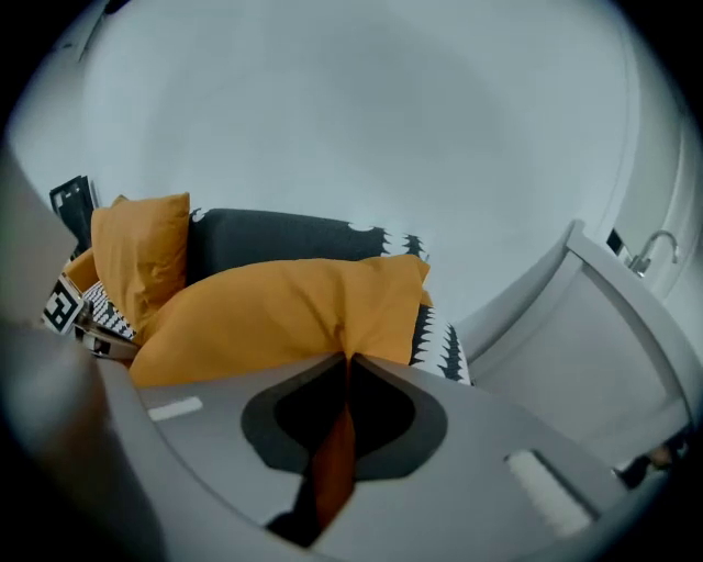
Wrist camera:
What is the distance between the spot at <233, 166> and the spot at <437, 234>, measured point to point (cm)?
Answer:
44.9
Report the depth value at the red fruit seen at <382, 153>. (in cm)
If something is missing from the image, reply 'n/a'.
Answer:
n/a
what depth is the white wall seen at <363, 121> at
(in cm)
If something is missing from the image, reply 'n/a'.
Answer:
21.0
